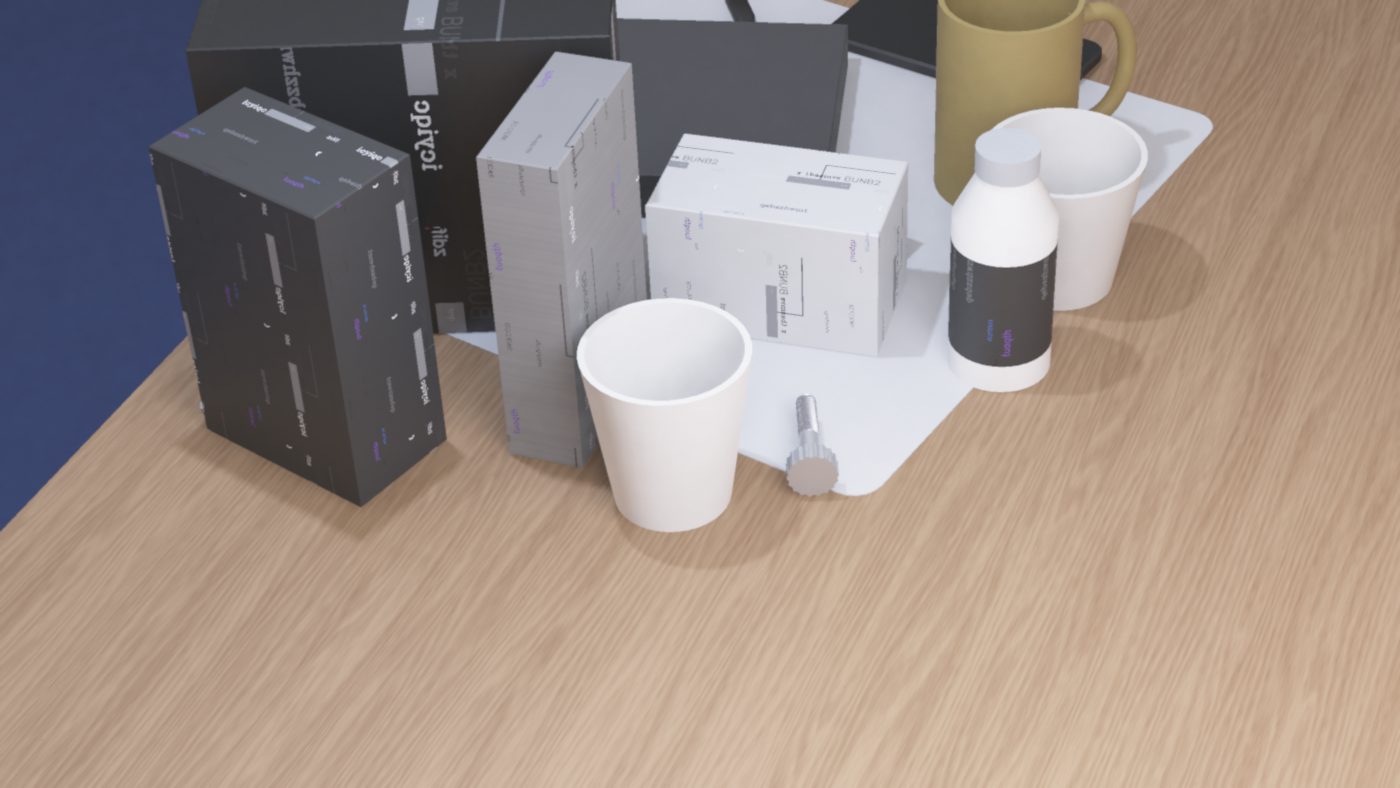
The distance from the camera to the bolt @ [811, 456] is 1140 mm.
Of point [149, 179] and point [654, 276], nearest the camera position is point [654, 276].
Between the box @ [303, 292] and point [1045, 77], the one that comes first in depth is the box @ [303, 292].
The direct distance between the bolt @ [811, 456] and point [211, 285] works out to 283 mm.
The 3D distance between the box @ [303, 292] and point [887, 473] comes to 281 mm.
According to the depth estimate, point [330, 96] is 1175 mm from the camera.
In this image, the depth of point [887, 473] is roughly 1165 mm.
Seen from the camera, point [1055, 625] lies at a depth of 1083 mm.
